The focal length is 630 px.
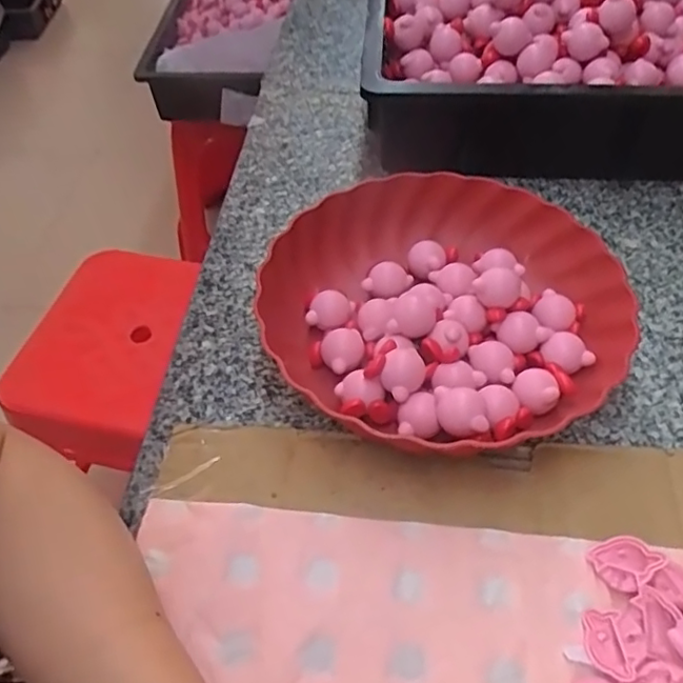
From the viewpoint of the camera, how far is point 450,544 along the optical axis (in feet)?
1.157

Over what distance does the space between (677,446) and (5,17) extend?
8.184 feet

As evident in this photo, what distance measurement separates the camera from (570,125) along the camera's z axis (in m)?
0.513

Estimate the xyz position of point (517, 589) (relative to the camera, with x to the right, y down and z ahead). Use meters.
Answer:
(0.094, 0.132, 0.338)

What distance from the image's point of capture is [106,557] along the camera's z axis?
290mm

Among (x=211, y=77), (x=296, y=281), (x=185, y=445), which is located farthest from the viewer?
(x=211, y=77)

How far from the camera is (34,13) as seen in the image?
6.894 ft

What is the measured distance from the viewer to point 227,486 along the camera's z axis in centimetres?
37.2

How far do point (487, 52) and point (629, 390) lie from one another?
0.308m

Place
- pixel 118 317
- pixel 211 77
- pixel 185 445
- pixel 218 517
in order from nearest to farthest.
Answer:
pixel 218 517 → pixel 185 445 → pixel 118 317 → pixel 211 77

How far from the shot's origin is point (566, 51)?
1.750 ft

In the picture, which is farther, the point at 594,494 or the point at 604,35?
the point at 604,35

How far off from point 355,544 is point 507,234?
0.894 ft

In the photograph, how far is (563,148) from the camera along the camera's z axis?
21.03 inches

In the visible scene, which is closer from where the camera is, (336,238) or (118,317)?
(336,238)

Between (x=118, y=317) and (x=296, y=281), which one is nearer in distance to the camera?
(x=296, y=281)

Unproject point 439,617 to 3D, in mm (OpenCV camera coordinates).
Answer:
(51, 143, 327)

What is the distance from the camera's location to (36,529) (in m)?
0.284

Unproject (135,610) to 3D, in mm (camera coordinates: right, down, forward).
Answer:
(-89, 117, 273)

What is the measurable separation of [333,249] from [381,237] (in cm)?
4.3

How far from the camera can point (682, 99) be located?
495 millimetres

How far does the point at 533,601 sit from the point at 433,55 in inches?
17.73

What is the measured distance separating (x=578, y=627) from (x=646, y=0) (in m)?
0.532
